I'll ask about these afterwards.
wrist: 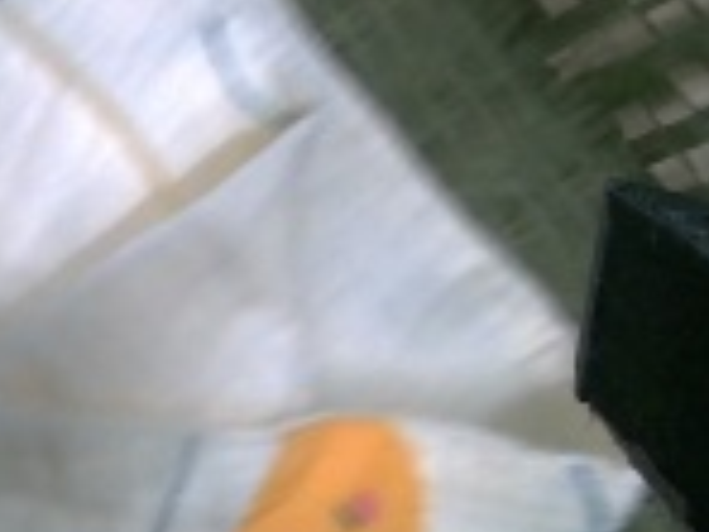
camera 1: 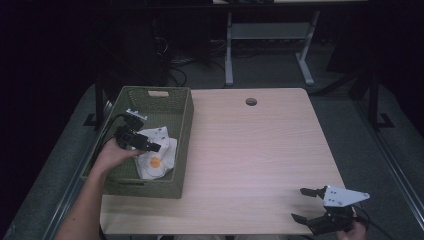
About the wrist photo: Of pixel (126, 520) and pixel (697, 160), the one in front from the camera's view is pixel (126, 520).
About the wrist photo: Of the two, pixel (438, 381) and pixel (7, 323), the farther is pixel (438, 381).
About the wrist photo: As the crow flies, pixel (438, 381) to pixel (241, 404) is 0.047 m.
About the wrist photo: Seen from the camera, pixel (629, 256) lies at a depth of 0.101 m.
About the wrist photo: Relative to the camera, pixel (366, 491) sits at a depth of 0.162 m.
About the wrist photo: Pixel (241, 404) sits 0.157 m from the camera.
